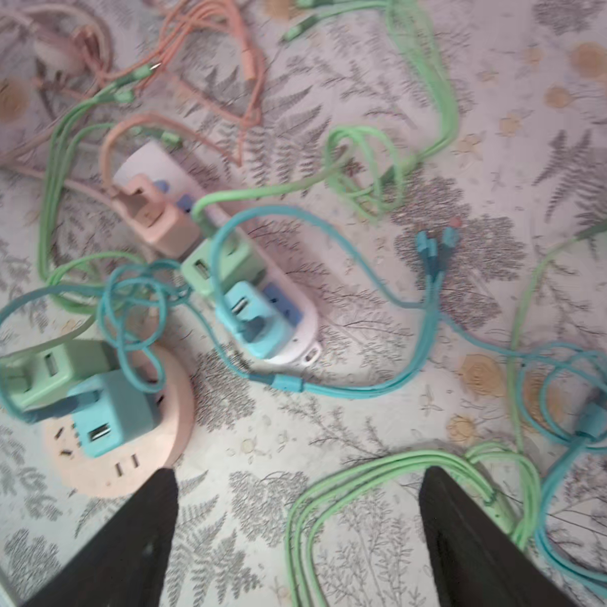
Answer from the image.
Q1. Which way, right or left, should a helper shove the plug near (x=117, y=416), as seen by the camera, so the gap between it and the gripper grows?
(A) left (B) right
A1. A

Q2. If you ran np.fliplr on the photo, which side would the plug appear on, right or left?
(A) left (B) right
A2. B

